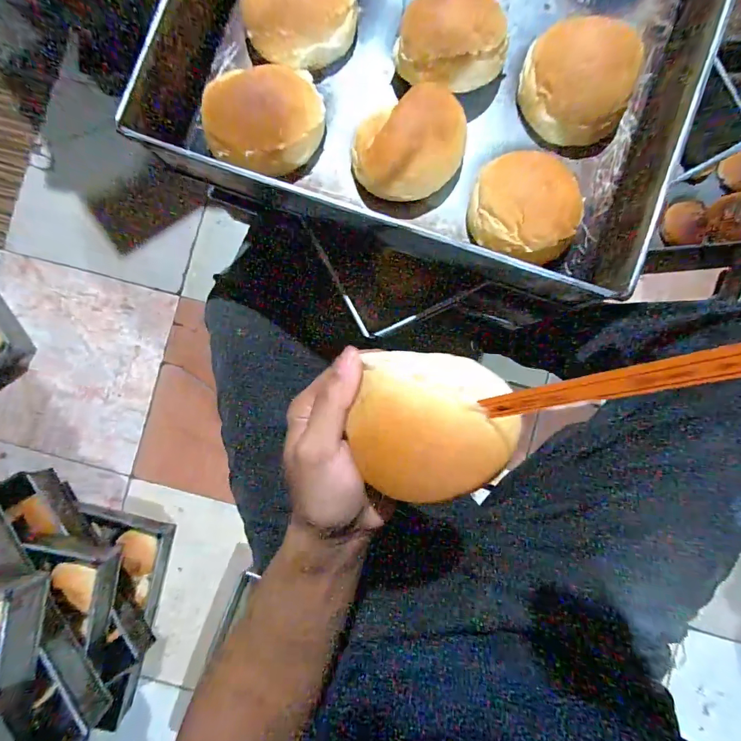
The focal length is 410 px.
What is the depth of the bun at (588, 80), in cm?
34.6
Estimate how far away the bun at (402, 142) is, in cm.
35.1
